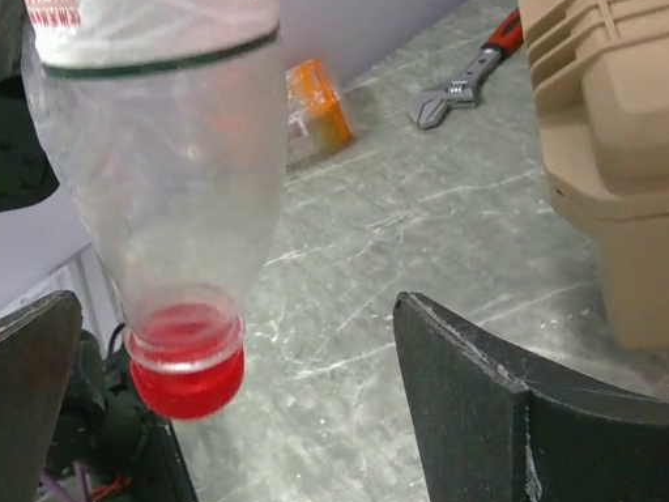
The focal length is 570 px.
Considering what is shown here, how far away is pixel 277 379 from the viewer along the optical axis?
1.603 ft

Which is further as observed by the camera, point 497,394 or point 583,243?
point 583,243

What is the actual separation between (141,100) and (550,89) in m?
0.258

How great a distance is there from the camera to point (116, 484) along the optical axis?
45.8 centimetres

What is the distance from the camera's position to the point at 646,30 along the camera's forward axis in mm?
277

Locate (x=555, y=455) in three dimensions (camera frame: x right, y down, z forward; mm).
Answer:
(27, 25, 74)

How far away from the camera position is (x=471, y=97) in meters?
0.599

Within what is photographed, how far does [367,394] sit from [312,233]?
185mm

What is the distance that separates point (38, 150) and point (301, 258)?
338mm

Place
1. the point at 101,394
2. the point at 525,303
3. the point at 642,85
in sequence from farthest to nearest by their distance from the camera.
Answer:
1. the point at 525,303
2. the point at 101,394
3. the point at 642,85

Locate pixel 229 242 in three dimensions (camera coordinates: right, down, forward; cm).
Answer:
(-2.2, -0.2, 11.5)

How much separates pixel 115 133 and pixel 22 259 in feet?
2.183

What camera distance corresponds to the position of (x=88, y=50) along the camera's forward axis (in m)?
0.082

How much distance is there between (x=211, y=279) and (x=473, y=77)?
0.556 m

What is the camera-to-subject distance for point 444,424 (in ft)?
0.369

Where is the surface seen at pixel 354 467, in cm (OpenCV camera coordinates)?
(1.3, 15.7, 42.3)

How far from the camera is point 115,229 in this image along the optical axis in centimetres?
10.8

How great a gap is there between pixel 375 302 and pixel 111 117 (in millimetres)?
424

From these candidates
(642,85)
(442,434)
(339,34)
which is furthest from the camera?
(339,34)

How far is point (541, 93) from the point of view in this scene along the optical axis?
0.301 m

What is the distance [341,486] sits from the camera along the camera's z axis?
41.8 centimetres

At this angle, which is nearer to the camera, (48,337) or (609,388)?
(609,388)
